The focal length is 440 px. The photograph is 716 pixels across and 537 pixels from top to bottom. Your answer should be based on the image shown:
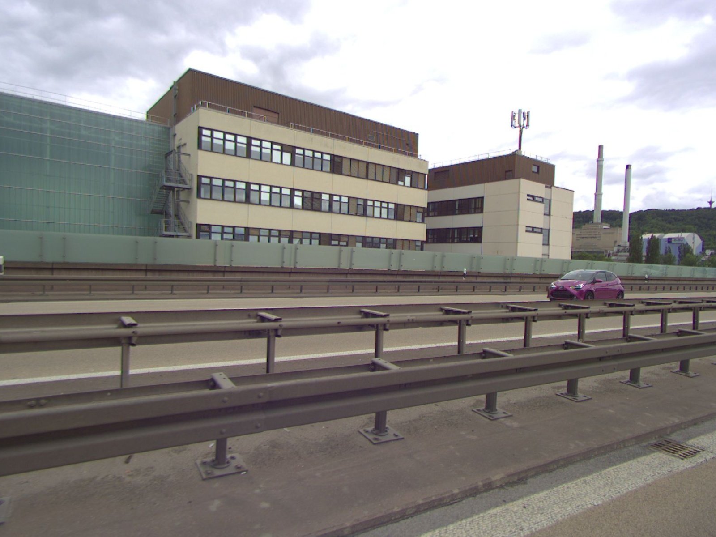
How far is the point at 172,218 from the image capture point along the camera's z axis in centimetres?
4033

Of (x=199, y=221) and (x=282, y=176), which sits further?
(x=282, y=176)

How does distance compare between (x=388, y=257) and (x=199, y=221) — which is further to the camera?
(x=199, y=221)

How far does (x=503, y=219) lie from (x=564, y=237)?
537 inches

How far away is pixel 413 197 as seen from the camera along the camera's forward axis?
57256mm

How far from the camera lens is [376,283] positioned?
2249 cm

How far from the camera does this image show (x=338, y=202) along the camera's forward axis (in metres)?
58.8

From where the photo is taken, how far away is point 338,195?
49.9 m

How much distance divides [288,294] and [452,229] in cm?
5250

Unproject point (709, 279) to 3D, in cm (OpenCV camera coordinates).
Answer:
(3314, 102, 4276)

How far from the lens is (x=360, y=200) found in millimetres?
52106

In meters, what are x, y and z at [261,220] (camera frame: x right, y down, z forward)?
(-9.69, -4.55, 43.70)

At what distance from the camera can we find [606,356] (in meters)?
4.87

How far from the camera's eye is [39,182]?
1516 inches

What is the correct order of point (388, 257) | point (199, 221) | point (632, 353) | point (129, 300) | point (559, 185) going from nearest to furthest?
point (632, 353)
point (129, 300)
point (388, 257)
point (199, 221)
point (559, 185)

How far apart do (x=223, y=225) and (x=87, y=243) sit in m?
26.2

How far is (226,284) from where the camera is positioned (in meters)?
18.4

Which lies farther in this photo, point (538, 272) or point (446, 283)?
point (538, 272)

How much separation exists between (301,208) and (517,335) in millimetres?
40472

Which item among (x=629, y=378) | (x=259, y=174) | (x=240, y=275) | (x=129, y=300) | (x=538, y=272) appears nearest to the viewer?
(x=629, y=378)

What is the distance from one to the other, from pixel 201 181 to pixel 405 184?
25.0m

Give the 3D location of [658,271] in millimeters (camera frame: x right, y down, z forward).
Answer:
(26378, 248, 39642)

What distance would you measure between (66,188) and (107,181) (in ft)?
11.5
